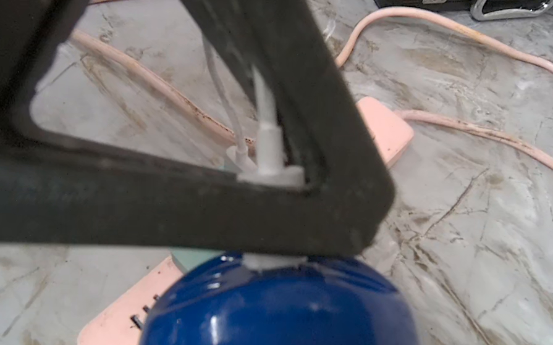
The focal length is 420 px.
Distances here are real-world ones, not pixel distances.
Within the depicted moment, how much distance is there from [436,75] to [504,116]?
0.07 metres

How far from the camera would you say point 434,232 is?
0.27m

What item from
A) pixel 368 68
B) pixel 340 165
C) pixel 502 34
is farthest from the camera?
pixel 502 34

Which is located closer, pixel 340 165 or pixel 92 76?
pixel 340 165

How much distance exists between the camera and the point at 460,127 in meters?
0.33

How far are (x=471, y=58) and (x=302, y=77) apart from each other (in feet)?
1.26

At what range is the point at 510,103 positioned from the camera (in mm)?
364

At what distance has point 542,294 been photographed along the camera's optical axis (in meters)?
0.26

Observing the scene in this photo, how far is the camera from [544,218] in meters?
0.30

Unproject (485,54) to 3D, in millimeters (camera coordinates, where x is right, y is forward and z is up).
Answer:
(198, 398, 103)

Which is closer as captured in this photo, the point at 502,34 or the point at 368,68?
the point at 368,68

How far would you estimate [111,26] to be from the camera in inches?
12.75

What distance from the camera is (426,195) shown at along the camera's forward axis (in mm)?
289

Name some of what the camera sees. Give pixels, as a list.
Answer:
- white cable plug (267, 153)

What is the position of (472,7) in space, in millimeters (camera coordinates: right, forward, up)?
(191, 412, 148)

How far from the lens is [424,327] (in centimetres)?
23.3

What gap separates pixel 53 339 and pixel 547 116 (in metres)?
0.40

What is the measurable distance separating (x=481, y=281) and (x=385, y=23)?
23.8 centimetres
